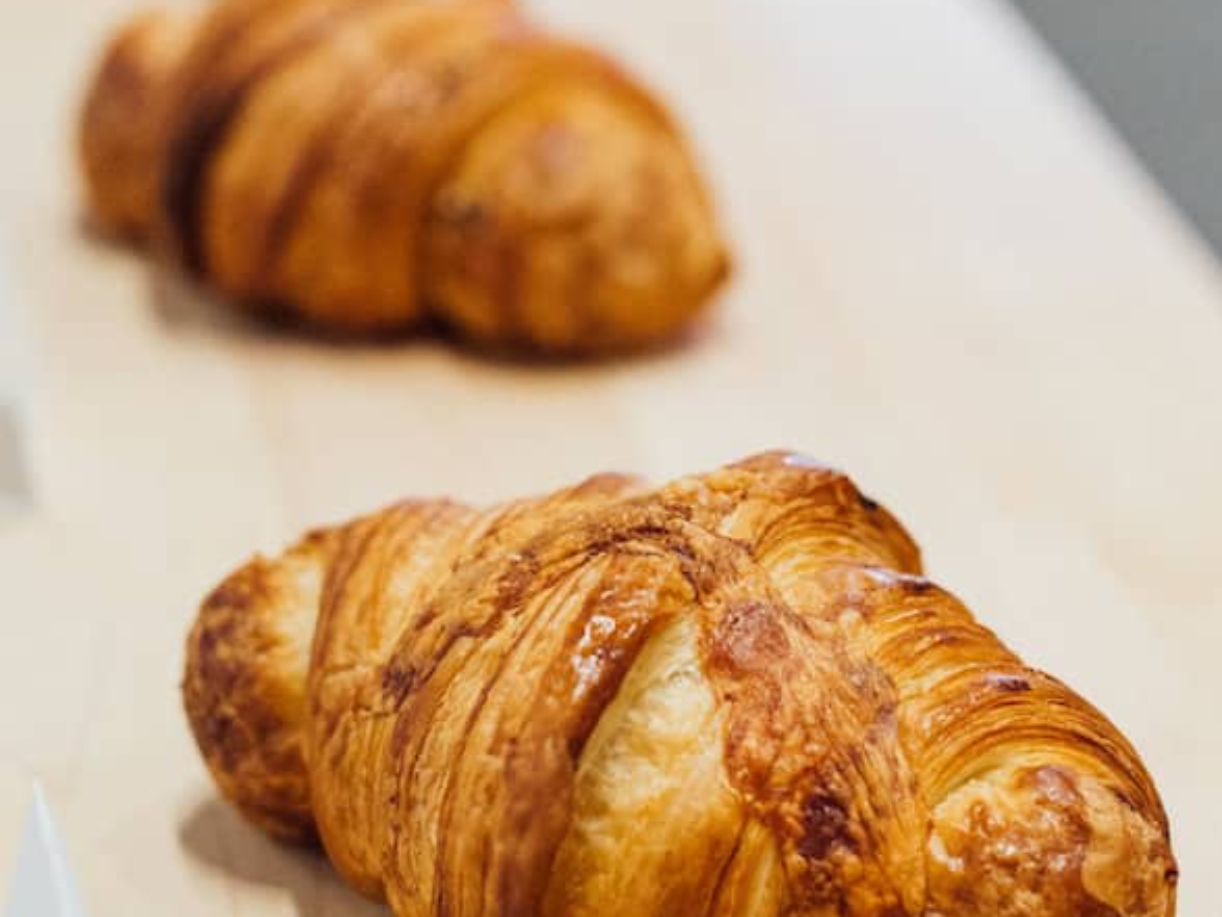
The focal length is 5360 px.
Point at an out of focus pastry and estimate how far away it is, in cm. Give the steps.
Pixel: (397, 161)
Endpoints: (92, 84), (724, 250)
Apparent size = sqrt((724 - 92)^2 + (250 - 84)^2) = 653 px
Actual size ≈ 12.5 cm
Distance = focal length * actual size / apparent size = 5360 * 12.5 / 653 = 102.6 cm
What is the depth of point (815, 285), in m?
1.073
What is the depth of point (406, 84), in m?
1.023
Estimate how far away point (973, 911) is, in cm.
75.5
